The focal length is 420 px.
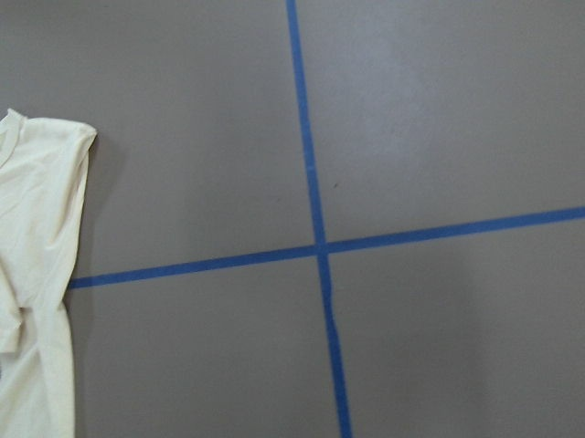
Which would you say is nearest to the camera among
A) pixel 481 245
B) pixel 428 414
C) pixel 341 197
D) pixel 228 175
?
pixel 428 414

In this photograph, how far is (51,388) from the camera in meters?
0.377

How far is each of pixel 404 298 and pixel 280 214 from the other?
0.432 feet

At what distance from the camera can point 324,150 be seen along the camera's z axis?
0.398 m

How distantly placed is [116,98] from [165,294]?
0.731 ft

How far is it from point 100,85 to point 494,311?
45.2 centimetres

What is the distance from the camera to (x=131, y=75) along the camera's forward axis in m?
0.459

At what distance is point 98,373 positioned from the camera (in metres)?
0.385

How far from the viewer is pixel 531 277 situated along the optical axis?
34.0 centimetres

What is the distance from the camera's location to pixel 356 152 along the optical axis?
15.40 inches

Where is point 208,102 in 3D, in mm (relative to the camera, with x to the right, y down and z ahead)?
(-87, -118, 433)

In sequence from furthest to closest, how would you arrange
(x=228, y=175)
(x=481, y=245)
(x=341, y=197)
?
(x=228, y=175)
(x=341, y=197)
(x=481, y=245)

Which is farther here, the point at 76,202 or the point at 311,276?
the point at 76,202

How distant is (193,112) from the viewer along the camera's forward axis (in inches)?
17.08

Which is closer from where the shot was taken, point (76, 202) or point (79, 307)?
point (79, 307)

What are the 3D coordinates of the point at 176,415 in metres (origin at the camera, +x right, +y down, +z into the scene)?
(-0.100, 0.170, 0.363)

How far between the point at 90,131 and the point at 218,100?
141mm

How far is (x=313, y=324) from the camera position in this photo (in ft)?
1.183

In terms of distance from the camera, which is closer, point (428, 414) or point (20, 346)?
point (428, 414)

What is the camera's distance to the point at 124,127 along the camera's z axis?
1.459 feet

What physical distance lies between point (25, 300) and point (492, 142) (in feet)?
1.503

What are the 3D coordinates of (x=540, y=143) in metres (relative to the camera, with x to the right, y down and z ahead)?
(0.213, -0.064, 0.364)

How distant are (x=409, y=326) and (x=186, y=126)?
0.287 m
